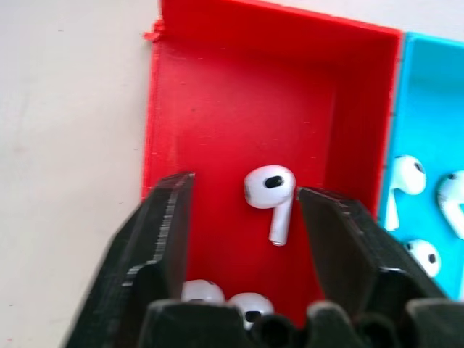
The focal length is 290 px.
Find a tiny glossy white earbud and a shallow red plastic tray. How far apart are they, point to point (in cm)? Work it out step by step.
Tiny glossy white earbud: pixel (270, 194), depth ≈ 9.8 cm
Shallow red plastic tray: pixel (239, 109), depth ≈ 10.6 cm
Gap in the image plane ≈ 3.3 cm
Depth gap = 10.6 - 9.8 = 0.8 cm
Straight-line distance = √(gap in the image plane² + depth gap²) = √(3.3² + 0.8²) = 3.4 cm
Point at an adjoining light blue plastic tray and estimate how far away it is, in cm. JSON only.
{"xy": [427, 146], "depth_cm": 12.3}
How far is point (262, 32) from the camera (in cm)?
8.8
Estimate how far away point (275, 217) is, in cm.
10.5
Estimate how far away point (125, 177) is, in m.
0.10
